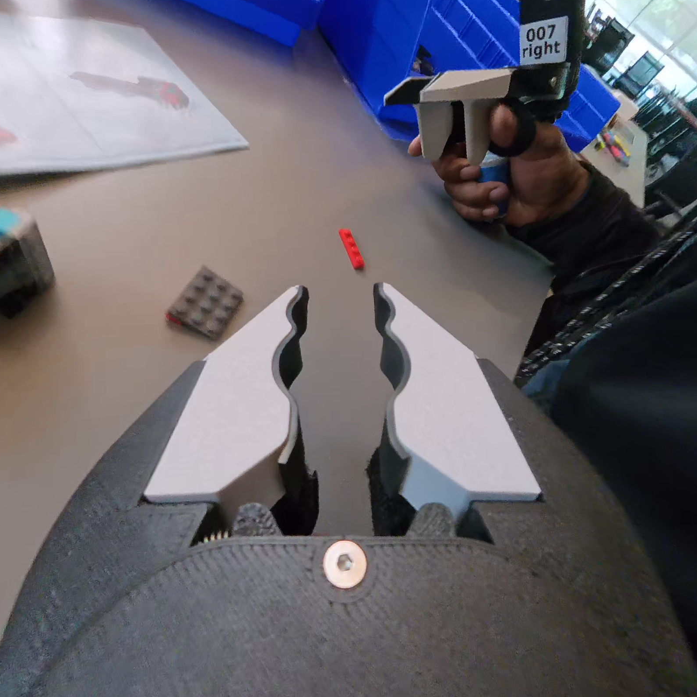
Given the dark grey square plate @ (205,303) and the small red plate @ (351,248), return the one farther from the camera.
small red plate

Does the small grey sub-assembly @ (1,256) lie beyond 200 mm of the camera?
No

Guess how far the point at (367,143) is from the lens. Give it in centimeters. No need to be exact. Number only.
32

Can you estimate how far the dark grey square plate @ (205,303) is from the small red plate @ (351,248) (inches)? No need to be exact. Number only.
4

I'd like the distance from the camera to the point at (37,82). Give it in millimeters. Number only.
182

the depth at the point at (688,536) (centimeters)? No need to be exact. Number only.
14

